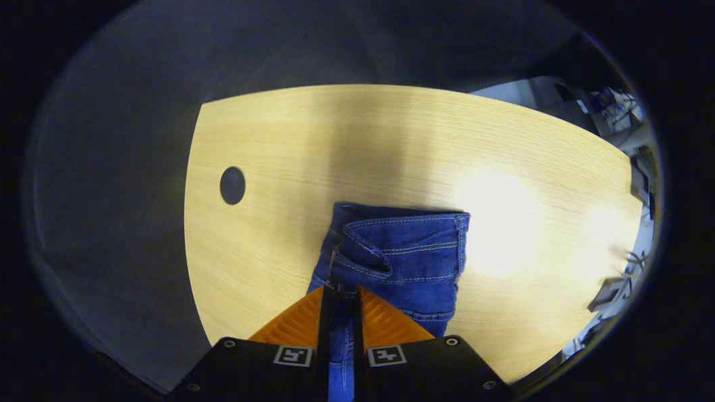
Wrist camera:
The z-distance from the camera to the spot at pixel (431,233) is 0.171 metres.
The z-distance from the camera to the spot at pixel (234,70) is 0.287 metres.
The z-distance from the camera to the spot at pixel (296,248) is 0.229 metres.
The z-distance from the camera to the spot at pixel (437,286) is 0.165 metres.
